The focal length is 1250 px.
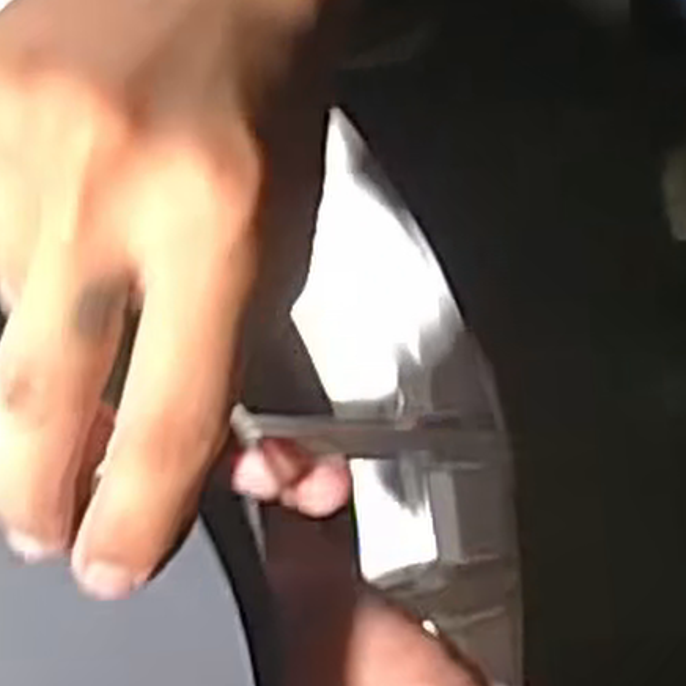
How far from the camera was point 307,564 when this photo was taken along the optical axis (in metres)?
0.310

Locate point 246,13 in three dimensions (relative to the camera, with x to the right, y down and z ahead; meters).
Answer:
(-0.021, -0.070, 0.260)

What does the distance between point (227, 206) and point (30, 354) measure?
4.8 cm

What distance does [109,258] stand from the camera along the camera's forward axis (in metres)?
0.233

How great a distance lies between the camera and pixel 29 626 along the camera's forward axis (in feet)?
0.894

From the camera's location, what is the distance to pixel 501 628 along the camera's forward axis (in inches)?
16.18

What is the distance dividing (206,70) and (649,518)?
26.24 inches

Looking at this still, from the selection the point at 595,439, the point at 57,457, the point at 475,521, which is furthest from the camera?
the point at 595,439

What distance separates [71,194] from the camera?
226 mm

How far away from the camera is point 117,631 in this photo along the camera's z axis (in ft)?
0.883

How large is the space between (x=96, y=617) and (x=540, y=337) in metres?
0.651

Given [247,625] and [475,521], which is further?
[475,521]

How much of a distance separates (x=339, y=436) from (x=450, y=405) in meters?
0.038

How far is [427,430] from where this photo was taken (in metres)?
0.417

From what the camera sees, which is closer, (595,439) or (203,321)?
(203,321)

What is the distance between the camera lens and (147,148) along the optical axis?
0.226 meters

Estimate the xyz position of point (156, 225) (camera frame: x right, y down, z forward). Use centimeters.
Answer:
(-3.5, -2.2, 23.0)

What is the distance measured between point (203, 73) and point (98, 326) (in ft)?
0.176

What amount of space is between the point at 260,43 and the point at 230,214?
4.9cm

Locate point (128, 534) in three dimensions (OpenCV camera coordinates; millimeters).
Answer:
(-43, 38, 253)

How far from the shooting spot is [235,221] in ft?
0.750

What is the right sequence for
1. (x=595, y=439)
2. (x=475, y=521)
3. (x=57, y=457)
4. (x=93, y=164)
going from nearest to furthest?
(x=93, y=164) → (x=57, y=457) → (x=475, y=521) → (x=595, y=439)
